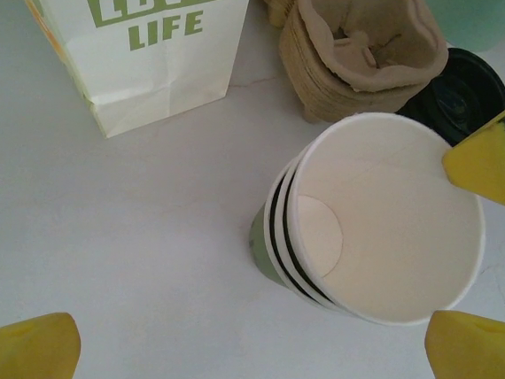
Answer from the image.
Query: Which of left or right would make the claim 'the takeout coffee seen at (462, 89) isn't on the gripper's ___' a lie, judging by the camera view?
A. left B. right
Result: B.
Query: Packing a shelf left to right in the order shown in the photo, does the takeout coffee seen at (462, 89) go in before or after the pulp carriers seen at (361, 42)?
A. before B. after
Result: B.
